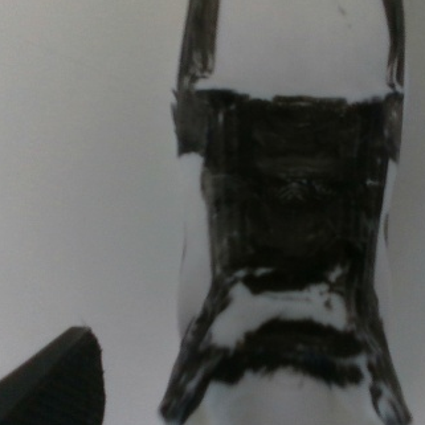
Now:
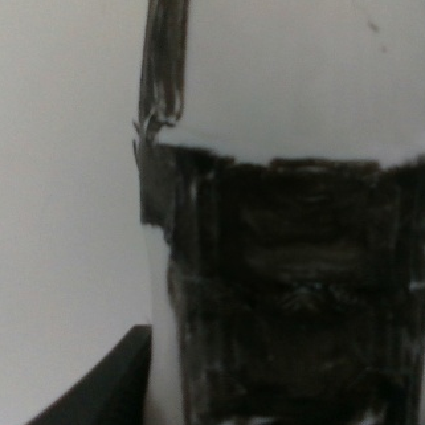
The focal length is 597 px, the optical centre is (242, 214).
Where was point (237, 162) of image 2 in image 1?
moved
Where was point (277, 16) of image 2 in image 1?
moved
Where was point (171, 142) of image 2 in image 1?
moved
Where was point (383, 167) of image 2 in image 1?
moved
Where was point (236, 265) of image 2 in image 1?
moved
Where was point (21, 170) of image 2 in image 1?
[33, 46]
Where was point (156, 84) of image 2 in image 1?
on the gripper
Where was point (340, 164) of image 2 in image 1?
moved
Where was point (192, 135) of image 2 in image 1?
moved
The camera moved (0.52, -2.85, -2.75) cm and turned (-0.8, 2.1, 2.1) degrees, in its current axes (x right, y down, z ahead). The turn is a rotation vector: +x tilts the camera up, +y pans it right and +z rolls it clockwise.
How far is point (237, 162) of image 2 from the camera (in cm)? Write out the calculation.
In image 1: it moved, so can't triangulate
Estimated depth ≈ 7.2 cm
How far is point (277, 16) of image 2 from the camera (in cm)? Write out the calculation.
In image 1: it moved, so can't triangulate
Estimated depth ≈ 7.1 cm
